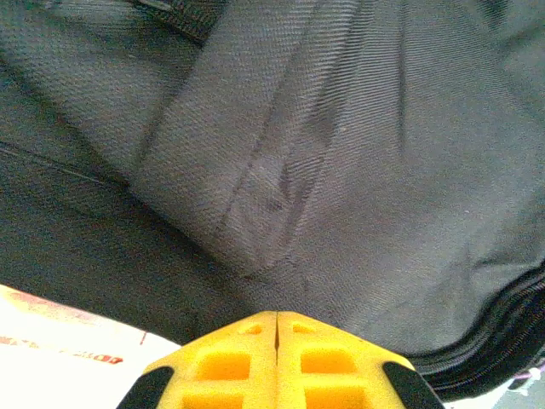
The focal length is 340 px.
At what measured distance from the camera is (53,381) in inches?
7.03

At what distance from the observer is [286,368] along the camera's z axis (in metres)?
0.06

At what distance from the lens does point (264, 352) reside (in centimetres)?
6.9

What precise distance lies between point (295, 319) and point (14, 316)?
157mm

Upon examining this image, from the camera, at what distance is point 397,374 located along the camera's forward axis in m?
0.06

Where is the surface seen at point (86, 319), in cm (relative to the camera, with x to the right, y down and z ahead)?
(-10.1, 6.3, 17.9)

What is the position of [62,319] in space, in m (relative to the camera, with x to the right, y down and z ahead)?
(-0.110, 0.061, 0.174)

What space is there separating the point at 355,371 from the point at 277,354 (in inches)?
0.62

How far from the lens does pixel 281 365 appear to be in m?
0.06

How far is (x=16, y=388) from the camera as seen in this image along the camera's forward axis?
0.562ft

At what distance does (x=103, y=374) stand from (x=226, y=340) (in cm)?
16.0

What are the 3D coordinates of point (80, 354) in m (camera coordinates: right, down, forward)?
(-0.106, 0.083, 0.183)

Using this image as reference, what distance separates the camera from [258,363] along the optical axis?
0.217 feet

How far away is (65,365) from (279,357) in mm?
171

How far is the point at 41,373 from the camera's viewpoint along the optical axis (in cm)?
17.5

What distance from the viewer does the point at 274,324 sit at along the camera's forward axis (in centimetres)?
8.3
